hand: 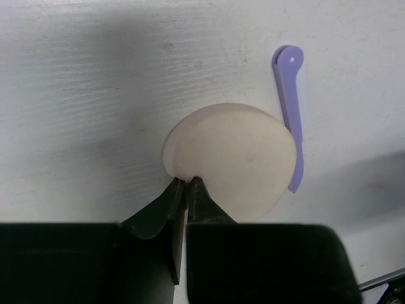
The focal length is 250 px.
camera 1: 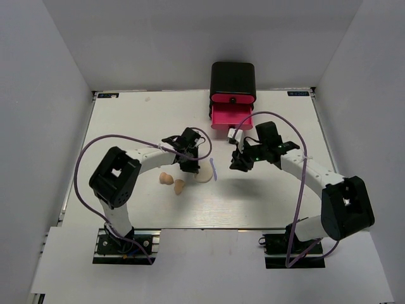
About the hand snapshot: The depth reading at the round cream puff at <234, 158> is 0.14 m.
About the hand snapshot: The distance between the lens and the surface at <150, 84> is 0.12 m.
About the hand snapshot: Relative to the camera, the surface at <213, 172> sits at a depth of 0.14 m.
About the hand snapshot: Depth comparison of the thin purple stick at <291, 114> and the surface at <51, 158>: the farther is the thin purple stick at <291, 114>.
